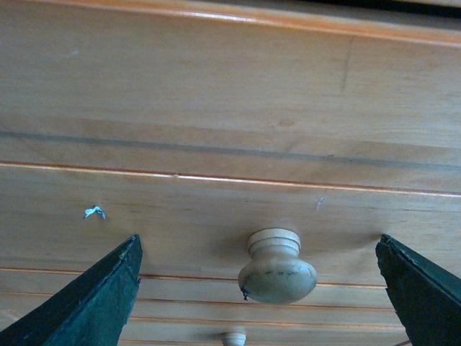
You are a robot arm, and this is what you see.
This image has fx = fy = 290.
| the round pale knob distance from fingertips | 0.02 m |
